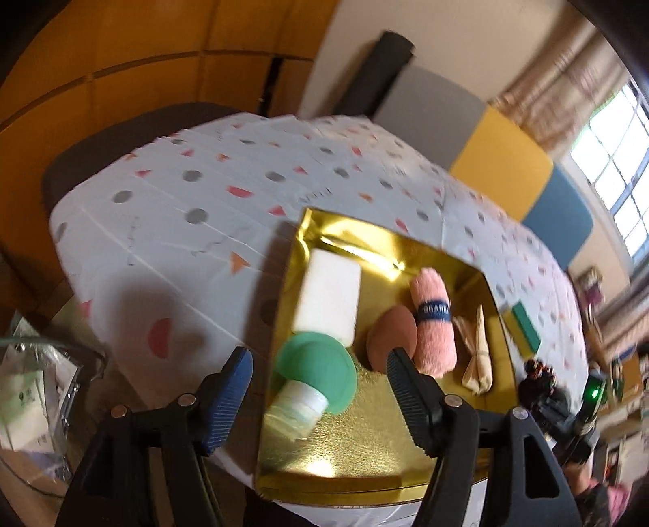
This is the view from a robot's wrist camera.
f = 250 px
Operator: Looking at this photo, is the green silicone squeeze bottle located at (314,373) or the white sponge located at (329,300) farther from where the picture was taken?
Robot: The white sponge
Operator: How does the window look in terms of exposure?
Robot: The window is very bright and looks overexposed.
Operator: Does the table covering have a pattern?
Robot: Yes, it does.
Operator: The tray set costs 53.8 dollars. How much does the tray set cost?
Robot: 53.8 dollars
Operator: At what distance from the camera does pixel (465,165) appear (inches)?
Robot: 30.9 inches
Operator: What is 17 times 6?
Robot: 17 times 6 is 102.
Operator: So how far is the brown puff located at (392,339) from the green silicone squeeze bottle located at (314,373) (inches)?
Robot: 3.0 inches
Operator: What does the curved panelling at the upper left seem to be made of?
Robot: It seems to be made of wood.
